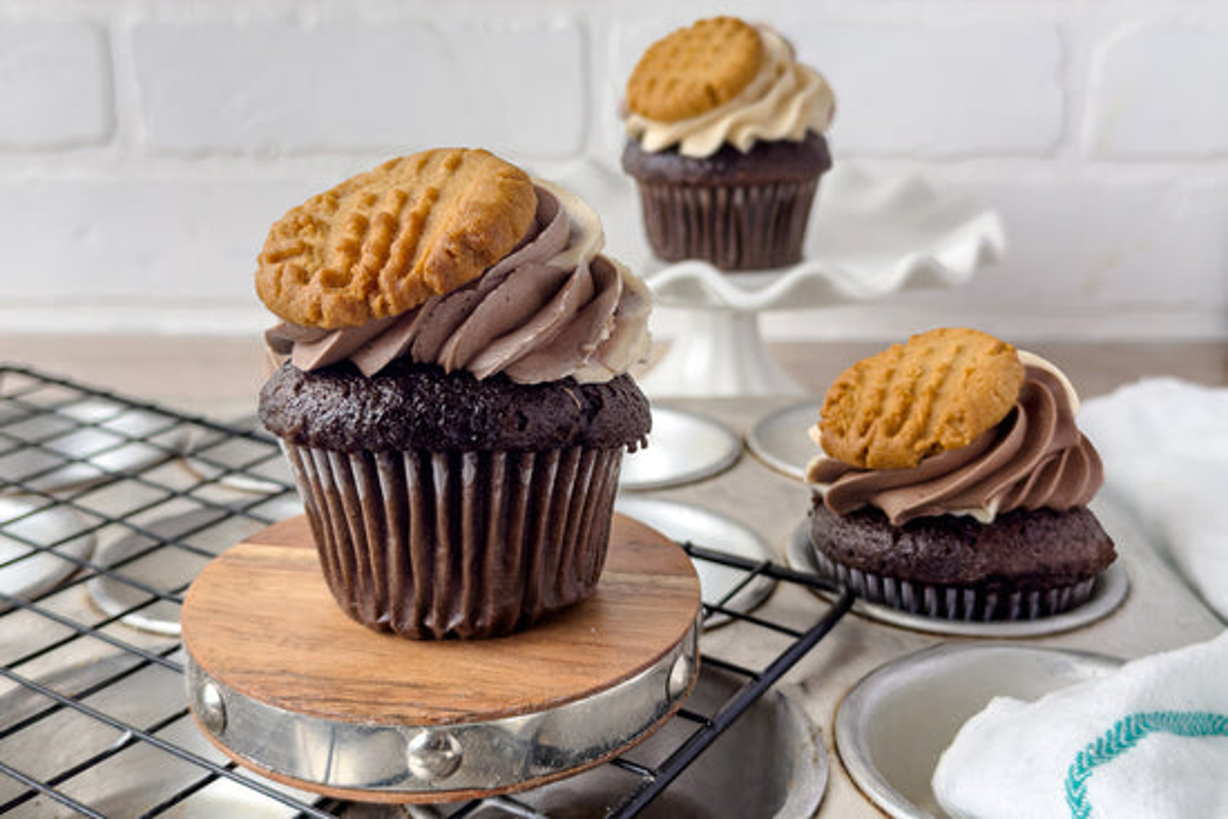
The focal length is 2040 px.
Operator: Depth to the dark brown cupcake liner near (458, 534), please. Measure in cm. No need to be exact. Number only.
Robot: 40
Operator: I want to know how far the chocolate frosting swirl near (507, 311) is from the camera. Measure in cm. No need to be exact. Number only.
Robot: 39
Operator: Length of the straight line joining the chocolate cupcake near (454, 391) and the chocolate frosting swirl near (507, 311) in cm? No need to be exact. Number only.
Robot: 2
